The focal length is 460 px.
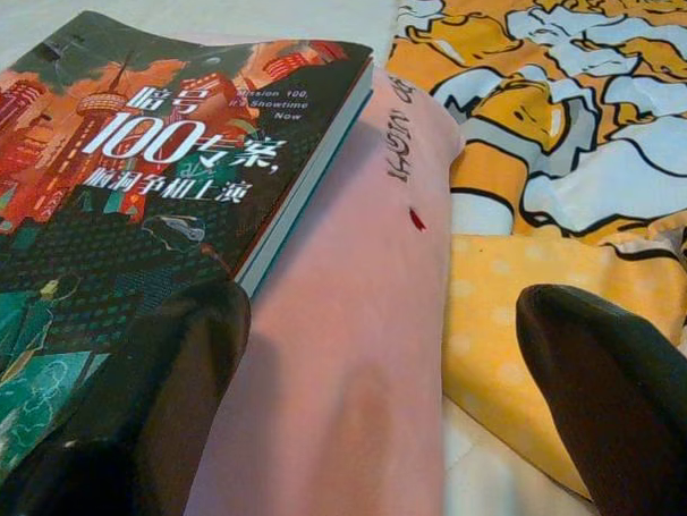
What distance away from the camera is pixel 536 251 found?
26.2 cm

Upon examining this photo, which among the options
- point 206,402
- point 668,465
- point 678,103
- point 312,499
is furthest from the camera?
point 678,103

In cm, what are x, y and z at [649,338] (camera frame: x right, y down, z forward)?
(4.8, 1.3, 7.2)

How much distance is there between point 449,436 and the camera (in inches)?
8.68

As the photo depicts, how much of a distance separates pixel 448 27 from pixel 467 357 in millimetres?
498

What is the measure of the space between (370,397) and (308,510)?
0.130ft

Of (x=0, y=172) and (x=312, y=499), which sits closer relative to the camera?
(x=312, y=499)

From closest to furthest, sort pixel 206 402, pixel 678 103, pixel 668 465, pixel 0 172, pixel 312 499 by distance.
pixel 668 465 < pixel 206 402 < pixel 312 499 < pixel 0 172 < pixel 678 103

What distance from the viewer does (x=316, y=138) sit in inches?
6.17

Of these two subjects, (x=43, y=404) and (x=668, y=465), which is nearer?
(x=668, y=465)

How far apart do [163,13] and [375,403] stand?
68.8cm

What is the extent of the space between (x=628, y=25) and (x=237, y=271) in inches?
27.12

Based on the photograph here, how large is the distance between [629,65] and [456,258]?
41.5cm

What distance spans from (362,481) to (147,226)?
0.10m

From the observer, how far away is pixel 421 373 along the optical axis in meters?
0.17

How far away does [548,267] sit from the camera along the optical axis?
0.25 m

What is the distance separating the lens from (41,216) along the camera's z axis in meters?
0.14

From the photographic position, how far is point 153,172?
153mm

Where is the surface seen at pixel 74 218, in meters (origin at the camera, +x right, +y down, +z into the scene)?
(-0.084, -0.012, 0.143)

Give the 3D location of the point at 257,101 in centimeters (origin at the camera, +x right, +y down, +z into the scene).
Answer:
(-3.2, -5.9, 17.3)

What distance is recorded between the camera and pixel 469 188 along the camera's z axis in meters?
0.32

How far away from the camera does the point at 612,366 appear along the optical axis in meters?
0.07

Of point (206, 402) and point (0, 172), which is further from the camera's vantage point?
point (0, 172)
